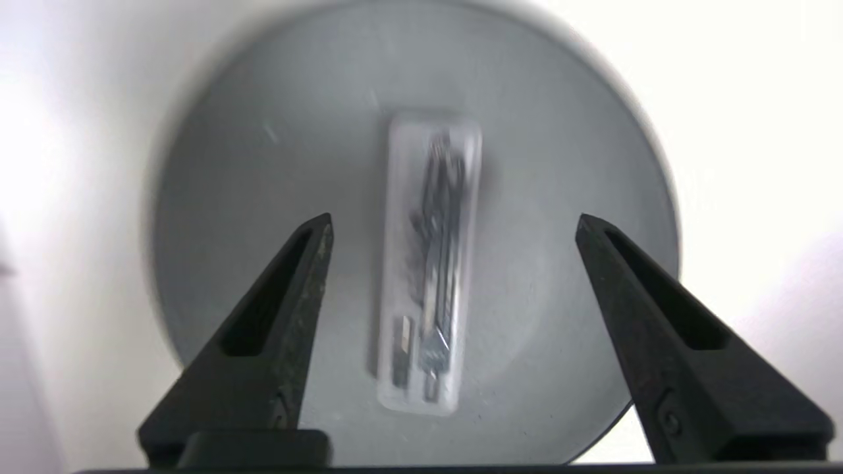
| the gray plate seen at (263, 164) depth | 191 mm |
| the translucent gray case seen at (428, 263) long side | 139 mm |
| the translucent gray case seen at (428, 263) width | 40 mm |
